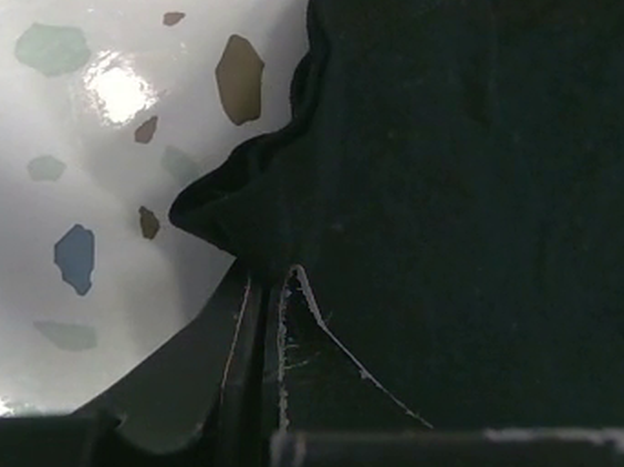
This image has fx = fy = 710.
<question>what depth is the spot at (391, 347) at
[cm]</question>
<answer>20.5 cm.</answer>
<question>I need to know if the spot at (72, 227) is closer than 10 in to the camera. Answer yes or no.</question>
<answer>Yes.</answer>
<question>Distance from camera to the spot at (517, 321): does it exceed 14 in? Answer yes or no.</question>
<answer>No.</answer>
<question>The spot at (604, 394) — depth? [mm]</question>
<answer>251 mm.</answer>
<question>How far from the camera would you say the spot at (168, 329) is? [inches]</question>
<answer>6.9 in.</answer>
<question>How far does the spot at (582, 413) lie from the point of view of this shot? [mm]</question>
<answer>247 mm.</answer>
